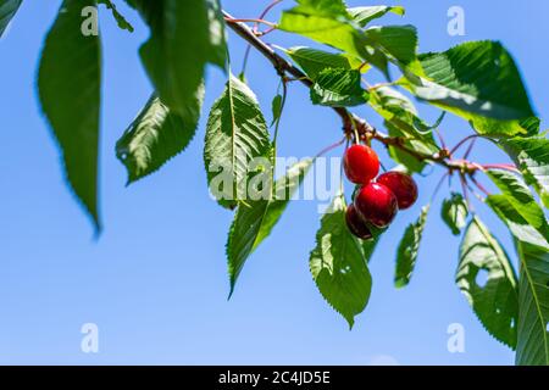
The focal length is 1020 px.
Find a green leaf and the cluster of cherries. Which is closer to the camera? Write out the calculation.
Green leaf: pixel (234, 141), depth ≈ 47.4 cm
Cluster of cherries: pixel (375, 191), depth ≈ 57.0 cm
Compare the depths: 47.4 < 57.0
Closer to the camera: green leaf
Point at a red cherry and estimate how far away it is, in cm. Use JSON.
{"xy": [377, 205], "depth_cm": 56.0}
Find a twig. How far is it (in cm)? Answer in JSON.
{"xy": [345, 113], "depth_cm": 56.1}
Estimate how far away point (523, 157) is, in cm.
53.2
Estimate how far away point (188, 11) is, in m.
0.32
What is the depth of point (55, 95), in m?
0.33
